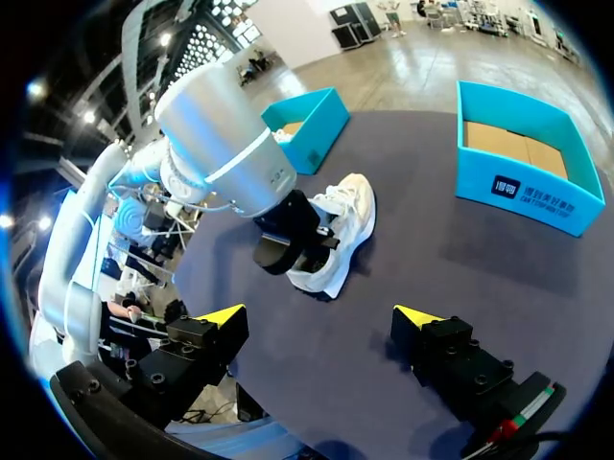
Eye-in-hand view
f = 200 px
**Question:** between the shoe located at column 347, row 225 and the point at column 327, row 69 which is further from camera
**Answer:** point at column 327, row 69

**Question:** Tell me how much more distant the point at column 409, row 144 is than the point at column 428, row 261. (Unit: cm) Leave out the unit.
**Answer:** 13.6

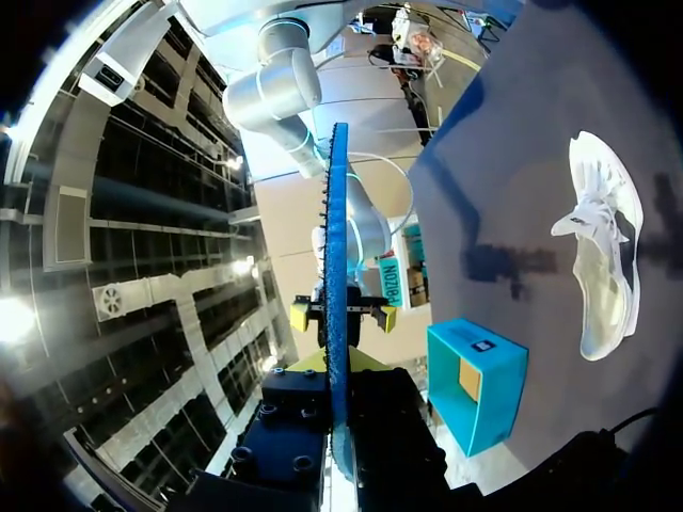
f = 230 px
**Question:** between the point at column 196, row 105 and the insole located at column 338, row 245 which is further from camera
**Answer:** point at column 196, row 105

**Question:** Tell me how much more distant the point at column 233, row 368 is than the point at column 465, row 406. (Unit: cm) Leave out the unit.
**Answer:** 446.2

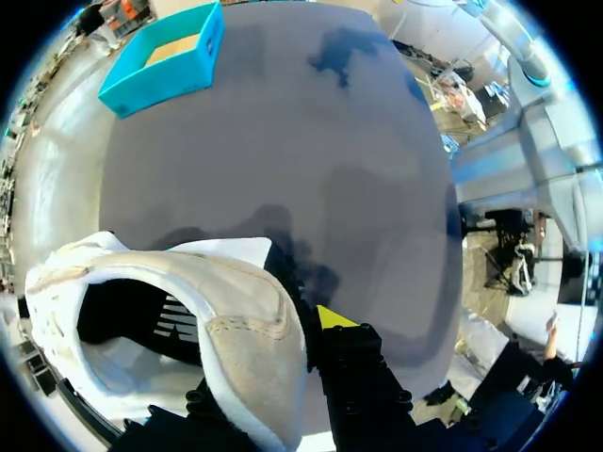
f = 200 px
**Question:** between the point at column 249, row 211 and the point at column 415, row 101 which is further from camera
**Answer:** point at column 415, row 101

